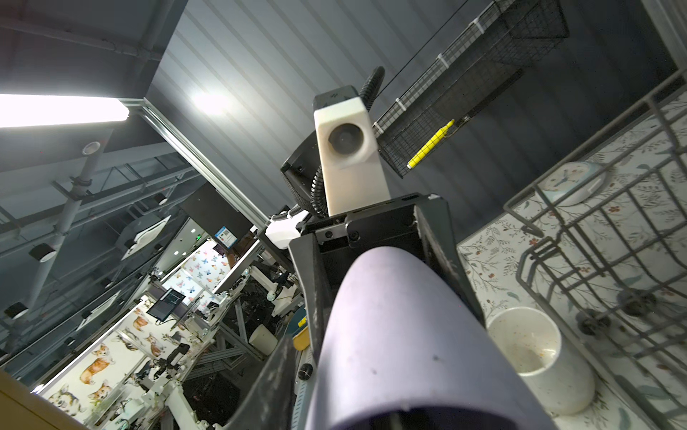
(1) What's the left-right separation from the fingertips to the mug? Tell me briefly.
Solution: From here, 30.7 cm right.
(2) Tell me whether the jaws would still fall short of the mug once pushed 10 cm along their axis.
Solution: Yes.
